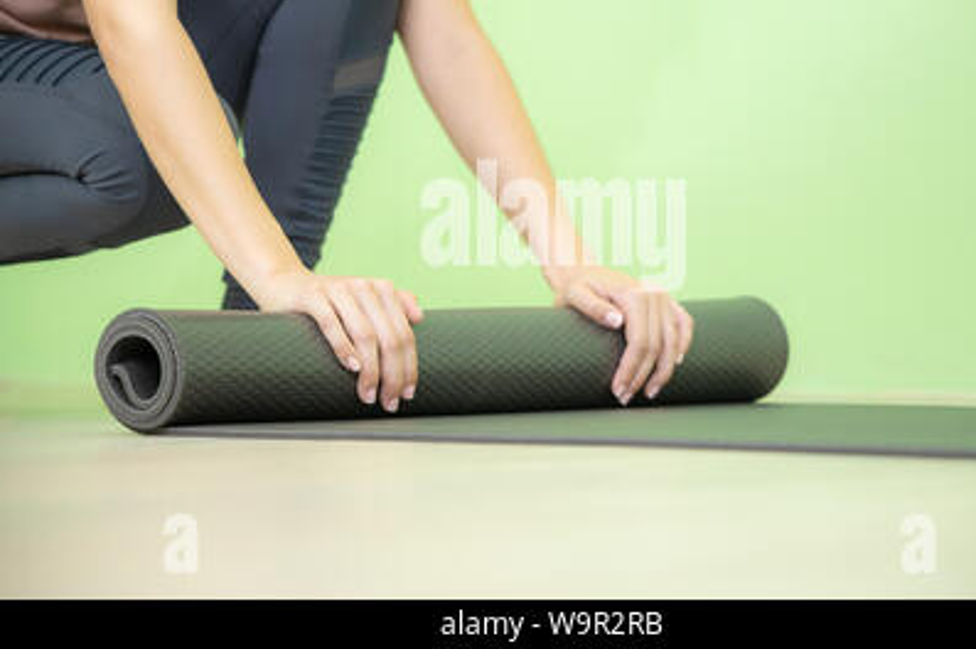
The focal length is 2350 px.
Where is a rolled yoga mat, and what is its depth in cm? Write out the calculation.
Position in the image: (446, 367)
Opposite edges: (97, 372), (785, 352)
Size in the image = √((785 − 97)² + (372 − 352)²) = 688 px
Real size ≈ 60.0 cm
Depth = focal length × real size / size in the image = 2350 × 60.0 / 688 = 204.9 cm
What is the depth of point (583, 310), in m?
2.14
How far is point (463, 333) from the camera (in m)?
2.07
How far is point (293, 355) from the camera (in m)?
1.95
